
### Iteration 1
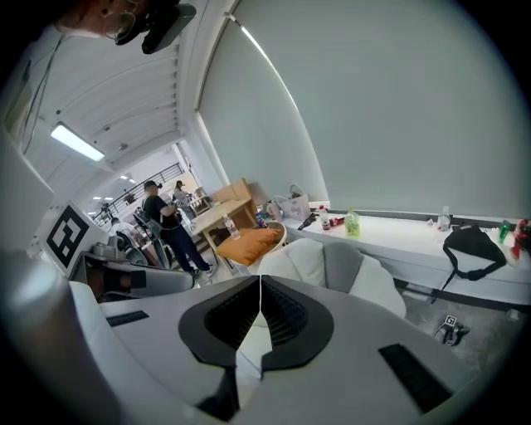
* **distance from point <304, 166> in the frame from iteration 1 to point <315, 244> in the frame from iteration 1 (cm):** 68.3

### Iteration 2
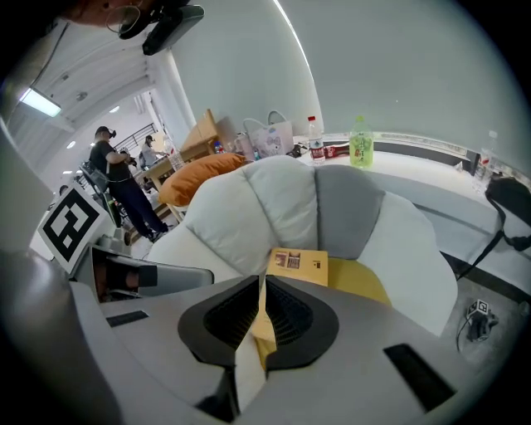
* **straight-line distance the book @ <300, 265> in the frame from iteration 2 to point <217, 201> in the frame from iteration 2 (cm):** 28.8
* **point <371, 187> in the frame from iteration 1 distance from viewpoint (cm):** 64.3
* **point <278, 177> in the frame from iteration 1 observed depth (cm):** 135.7
